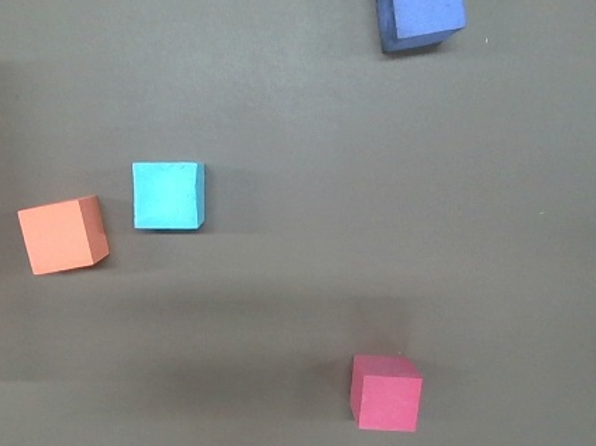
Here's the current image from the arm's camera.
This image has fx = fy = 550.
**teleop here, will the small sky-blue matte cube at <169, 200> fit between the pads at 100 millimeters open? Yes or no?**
yes

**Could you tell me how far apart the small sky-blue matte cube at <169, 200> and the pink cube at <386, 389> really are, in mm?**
279 millimeters

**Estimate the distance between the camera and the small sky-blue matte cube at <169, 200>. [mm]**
498 millimeters

